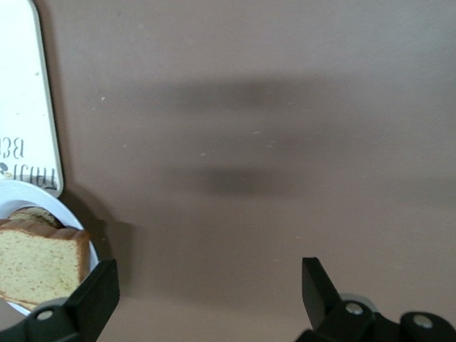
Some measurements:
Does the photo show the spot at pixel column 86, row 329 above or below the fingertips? Below.
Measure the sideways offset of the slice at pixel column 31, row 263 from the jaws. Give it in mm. 227 millimetres left.
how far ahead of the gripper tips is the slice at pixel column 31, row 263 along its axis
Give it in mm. 199 millimetres.
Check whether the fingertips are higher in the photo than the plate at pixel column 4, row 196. No.
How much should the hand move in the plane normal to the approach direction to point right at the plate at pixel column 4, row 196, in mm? 285 millimetres left and 31 millimetres down.
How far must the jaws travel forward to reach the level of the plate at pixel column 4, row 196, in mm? 244 millimetres.
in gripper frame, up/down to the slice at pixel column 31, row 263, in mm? 100 millimetres down.
